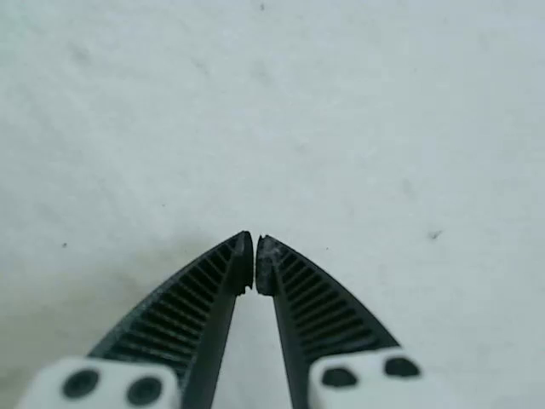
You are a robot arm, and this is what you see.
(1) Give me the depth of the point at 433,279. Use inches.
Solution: 7.0
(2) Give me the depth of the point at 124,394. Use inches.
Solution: 2.9
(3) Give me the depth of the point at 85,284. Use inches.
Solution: 5.5
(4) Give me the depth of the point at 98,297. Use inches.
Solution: 5.5
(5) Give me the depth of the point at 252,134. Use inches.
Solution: 6.3
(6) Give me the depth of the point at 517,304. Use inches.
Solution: 7.4
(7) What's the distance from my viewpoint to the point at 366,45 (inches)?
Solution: 6.8
